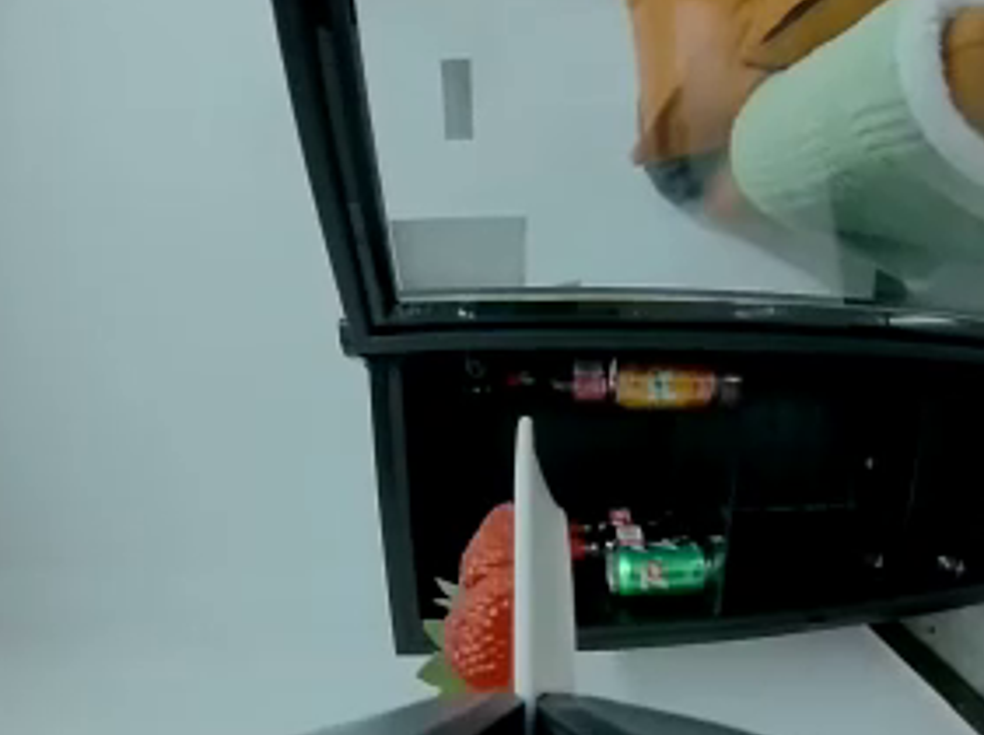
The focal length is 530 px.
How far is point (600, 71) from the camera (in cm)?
32.7
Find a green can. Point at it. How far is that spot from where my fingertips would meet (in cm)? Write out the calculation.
Where the fingertips would meet: at (507, 696), depth ≈ 10.7 cm
Green can: at (670, 568), depth ≈ 62.5 cm
Ahead = object depth - fingertip depth = 62.5 - 10.7 = 51.8 cm
Right of the fingertips ≈ 16.5 cm
Down from the fingertips ≈ 9.5 cm
Straight-line distance = sqrt(ahead^2 + right^2 + down^2) = sqrt(51.8^2 + 16.5^2 + 9.5^2) = 55.2 cm
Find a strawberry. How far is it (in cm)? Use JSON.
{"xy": [477, 631], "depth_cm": 15.1}
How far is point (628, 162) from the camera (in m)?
0.38
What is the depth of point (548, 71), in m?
0.32
